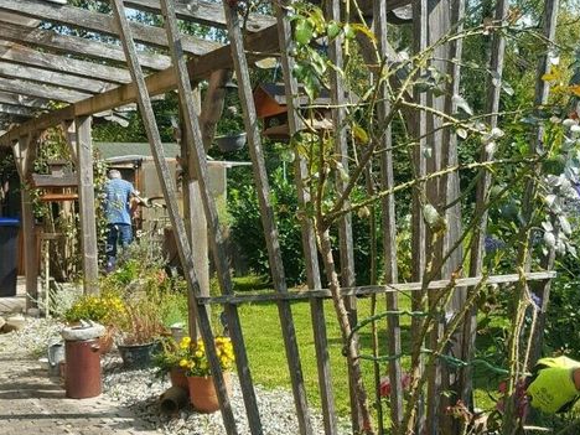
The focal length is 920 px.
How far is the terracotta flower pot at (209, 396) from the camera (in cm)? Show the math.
Edges: (187, 390), (232, 390)
True size ≈ 30.6 cm
Size in pixels = 232 - 187 = 45 px
Depth = focal length * true size / size in pixels = 920 * 30.6 / 45 = 625.6 cm
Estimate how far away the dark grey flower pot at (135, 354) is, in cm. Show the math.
Edges: (117, 348), (158, 348)
True size ≈ 35.4 cm
Size in pixels = 158 - 117 = 41 px
Depth = focal length * true size / size in pixels = 920 * 35.4 / 41 = 794.3 cm
